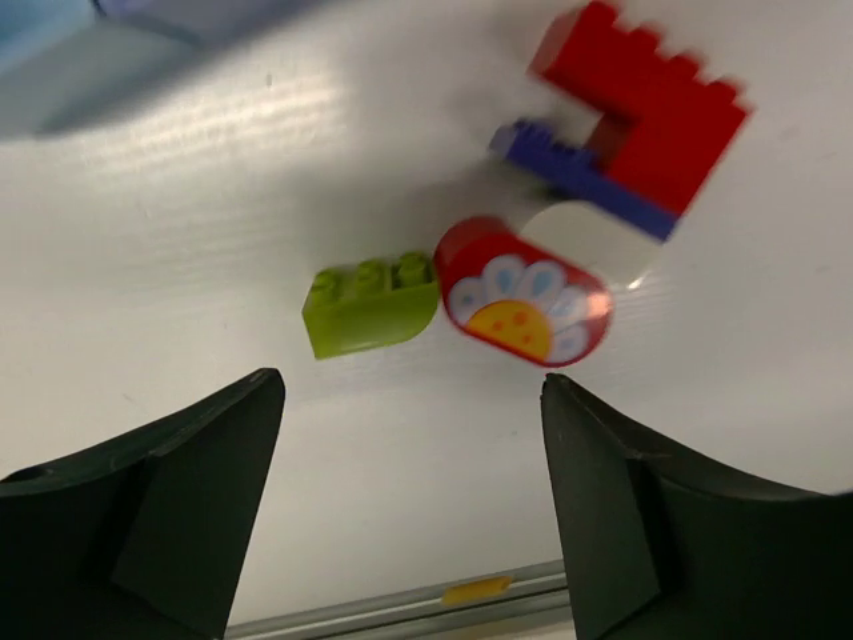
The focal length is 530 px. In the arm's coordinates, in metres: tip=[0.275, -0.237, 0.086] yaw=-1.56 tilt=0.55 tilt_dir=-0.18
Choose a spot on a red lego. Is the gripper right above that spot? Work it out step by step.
Red lego: pixel (668, 126)
Going straight down, the gripper lands at: (398, 339)
Error right in the picture ≈ 0.085 m
Error up in the picture ≈ 0.070 m
Picture right, in the arm's axes = (cos(yaw), sin(yaw)) = (cos(-1.56), sin(-1.56)) = (0.011, -1.000)
Picture up, in the arm's axes = (-sin(yaw), cos(yaw)) = (1.000, 0.011)
Move = error right · picture right + error up · picture up = 0.085 · (0.011, -1.000) + 0.070 · (1.000, 0.011) = (0.071, -0.084) m
Goal = tip + move = (0.275, -0.237) + (0.071, -0.084) = (0.346, -0.321) m
Distance to move = √(0.071² + (-0.084)²) = 0.110 m
Lined up (within 0.02 m)? 0.110 ≥ 0.02, so no
